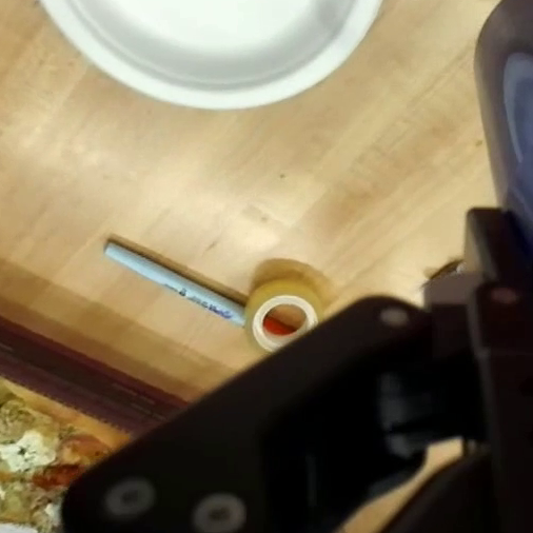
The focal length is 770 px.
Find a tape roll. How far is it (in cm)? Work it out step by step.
Position in the image: (281, 295)
Endpoints: (247, 330), (314, 290)
Apparent size = sqrt((314 - 247)**2 + (330 - 290)**2) = 78 px
Physical size ~ 4.3 cm
Depth = focal length * physical size / apparent size = 770 * 4.3 / 78 = 42.4 cm
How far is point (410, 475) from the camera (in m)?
0.124
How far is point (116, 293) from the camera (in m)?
0.446
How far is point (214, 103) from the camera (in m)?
0.355
